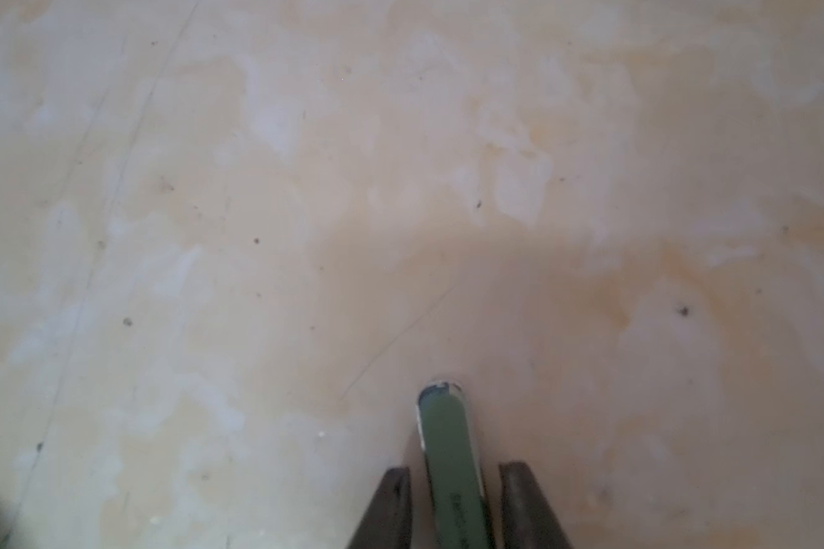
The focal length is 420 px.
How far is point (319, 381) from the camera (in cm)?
10.4
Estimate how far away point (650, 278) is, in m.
0.103
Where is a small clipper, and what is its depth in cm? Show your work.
Position in the image: (451, 459)
Endpoints: (434, 521), (488, 510)
Span in the image = sqrt((488 - 434)**2 + (521 - 510)**2) = 55 px
Actual span ~ 1.2 cm
Distance = focal length * actual span / span in the image = 420 * 1.2 / 55 = 9.2 cm
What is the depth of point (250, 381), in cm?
10.4
